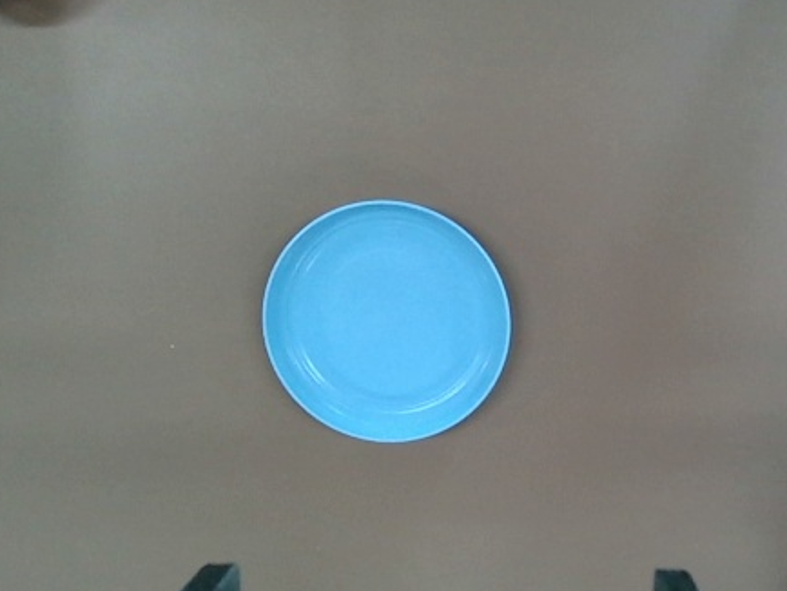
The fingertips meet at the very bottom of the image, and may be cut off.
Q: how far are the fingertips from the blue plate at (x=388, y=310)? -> 43.5 cm.
